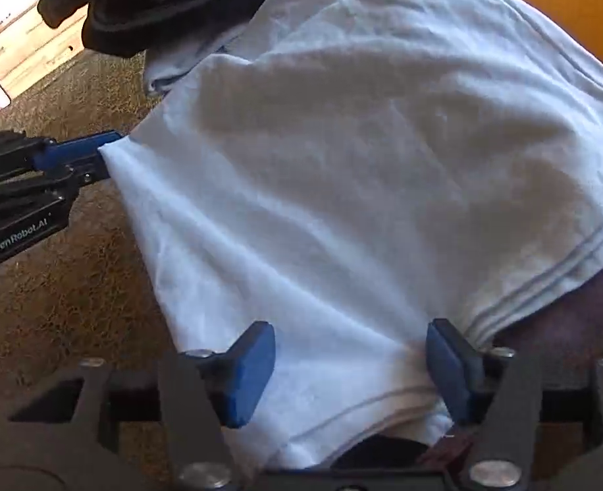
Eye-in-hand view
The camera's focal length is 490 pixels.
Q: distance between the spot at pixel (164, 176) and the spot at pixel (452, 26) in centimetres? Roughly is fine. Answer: About 15 cm.
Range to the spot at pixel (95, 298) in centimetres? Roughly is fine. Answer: About 34 cm.
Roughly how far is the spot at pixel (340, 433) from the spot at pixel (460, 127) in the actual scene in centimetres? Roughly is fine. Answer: About 13 cm.
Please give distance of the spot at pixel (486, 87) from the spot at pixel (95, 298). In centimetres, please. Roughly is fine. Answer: About 30 cm.
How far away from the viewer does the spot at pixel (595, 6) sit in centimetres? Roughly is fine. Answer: About 51 cm.
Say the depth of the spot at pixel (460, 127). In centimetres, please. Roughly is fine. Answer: About 19 cm.
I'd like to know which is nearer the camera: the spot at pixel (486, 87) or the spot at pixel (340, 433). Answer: The spot at pixel (340, 433).
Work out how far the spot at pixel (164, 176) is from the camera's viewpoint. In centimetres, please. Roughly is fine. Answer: About 23 cm.
